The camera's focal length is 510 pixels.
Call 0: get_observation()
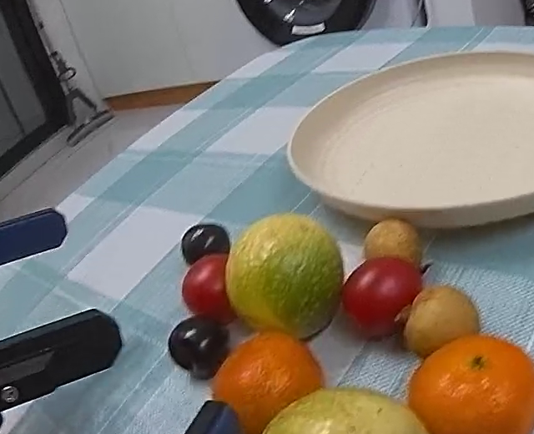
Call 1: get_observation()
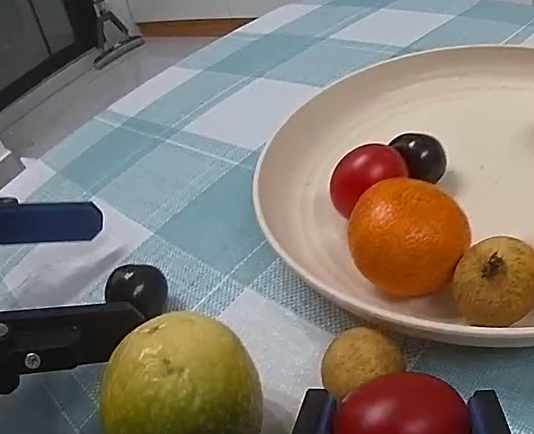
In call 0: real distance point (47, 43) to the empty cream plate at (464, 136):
222.6 cm
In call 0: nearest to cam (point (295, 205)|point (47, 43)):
Point (295, 205)
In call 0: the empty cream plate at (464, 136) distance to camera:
28.3 cm
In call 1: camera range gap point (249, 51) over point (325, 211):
20.8 cm
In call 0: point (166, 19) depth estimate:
171.8 cm
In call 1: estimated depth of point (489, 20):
35.7 cm
